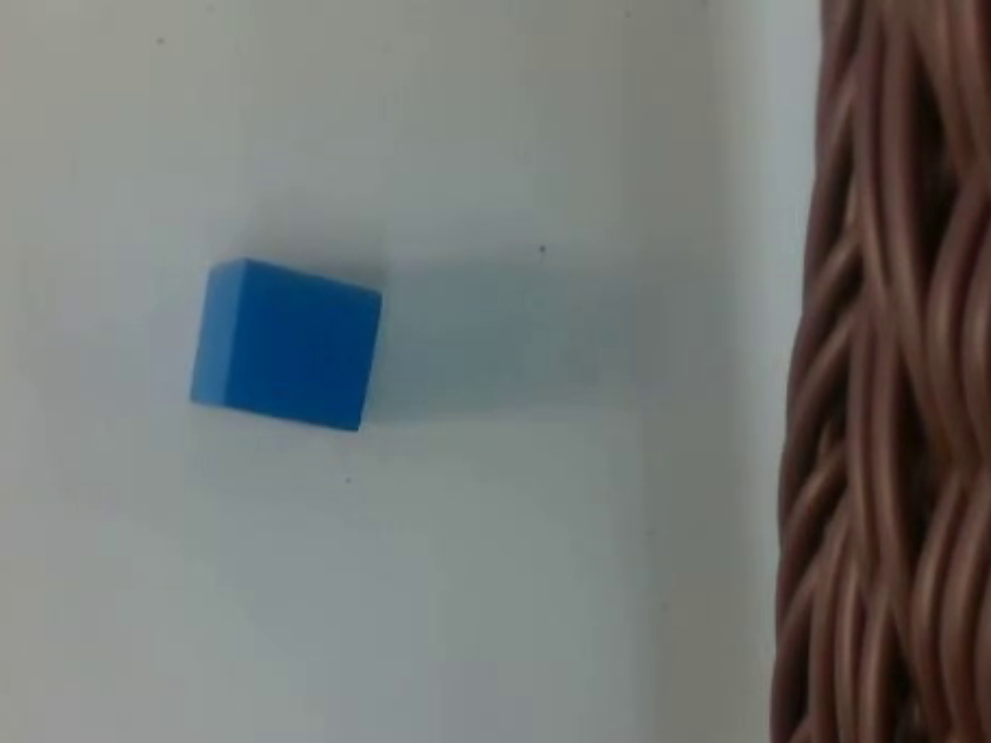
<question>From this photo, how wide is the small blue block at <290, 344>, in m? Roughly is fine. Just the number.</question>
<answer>0.04</answer>
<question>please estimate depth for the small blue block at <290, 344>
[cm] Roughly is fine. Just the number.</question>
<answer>26</answer>
